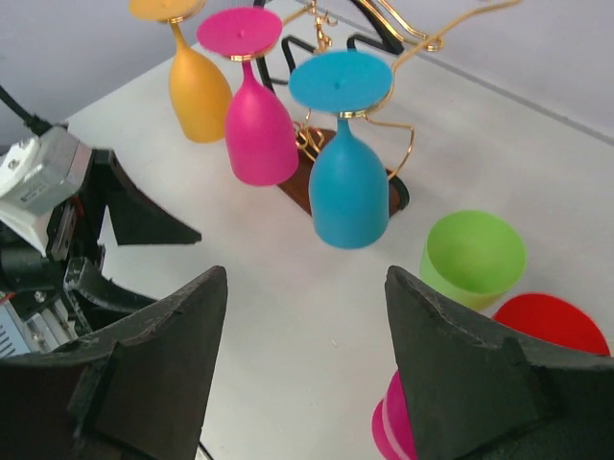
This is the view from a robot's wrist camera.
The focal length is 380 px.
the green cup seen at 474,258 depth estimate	15 inches
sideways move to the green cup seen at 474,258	Right: 7 inches
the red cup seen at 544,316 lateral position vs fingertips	Right: 7 inches
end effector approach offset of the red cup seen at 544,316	2 inches
